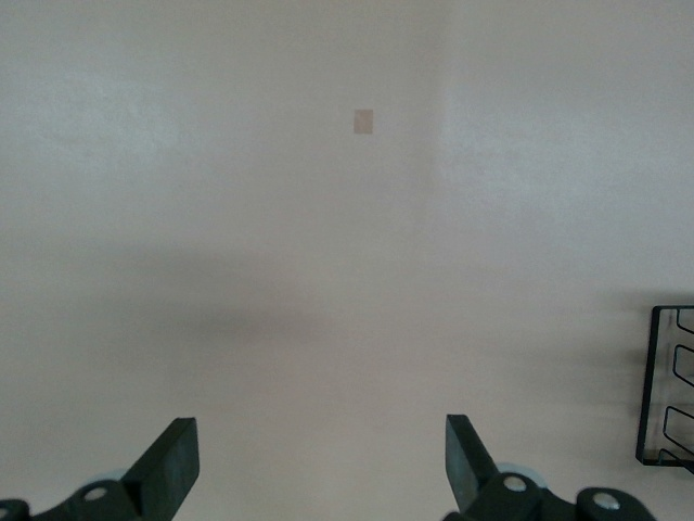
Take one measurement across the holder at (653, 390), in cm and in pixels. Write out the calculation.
Physical span ~ 22.9 cm
Edge pixels: (664, 306), (664, 466)
Span in pixels = 466 - 306 = 160 px
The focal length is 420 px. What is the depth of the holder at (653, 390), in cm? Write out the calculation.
Depth = focal length * physical span / span in pixels = 420 * 22.9 / 160 = 60.1 cm
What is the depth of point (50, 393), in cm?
59.5
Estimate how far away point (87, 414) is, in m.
0.599
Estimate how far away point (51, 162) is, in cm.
54.8
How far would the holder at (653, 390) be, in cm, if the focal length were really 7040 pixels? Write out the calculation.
Depth = focal length * physical span / span in pixels = 7040 * 22.9 / 160 = 1007.6 cm
